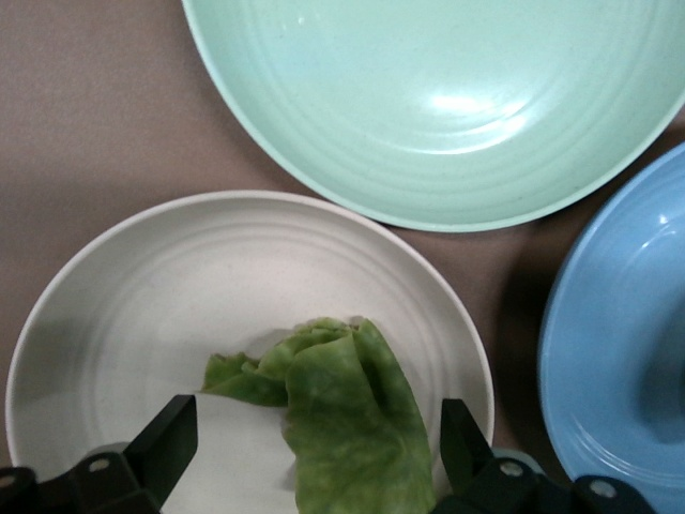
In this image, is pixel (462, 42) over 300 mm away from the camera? no
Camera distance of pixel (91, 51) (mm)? Depth: 165 mm.
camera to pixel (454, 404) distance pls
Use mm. Its depth is about 142 mm.
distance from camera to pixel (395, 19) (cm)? 16.2 cm from the camera.
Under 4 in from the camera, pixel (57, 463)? no
